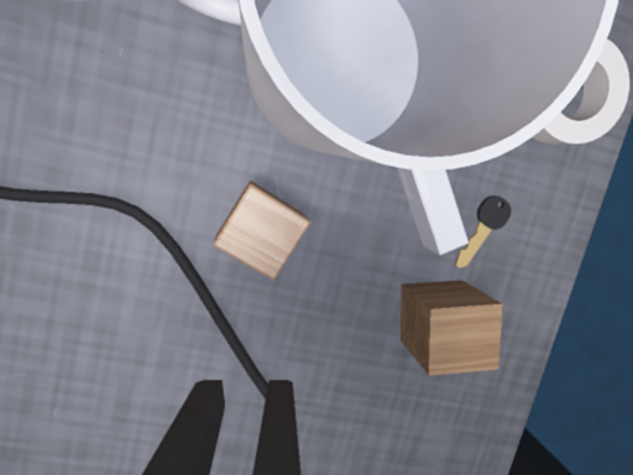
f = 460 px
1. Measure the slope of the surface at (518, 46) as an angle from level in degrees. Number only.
89
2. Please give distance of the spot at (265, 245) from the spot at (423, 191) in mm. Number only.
83
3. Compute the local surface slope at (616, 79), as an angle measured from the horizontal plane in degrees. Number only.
1
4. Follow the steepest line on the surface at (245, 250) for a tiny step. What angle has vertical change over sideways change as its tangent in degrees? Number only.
0
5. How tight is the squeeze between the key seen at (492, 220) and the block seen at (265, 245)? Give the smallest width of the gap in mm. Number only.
93
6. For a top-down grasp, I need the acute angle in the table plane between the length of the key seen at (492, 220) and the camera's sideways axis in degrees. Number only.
56
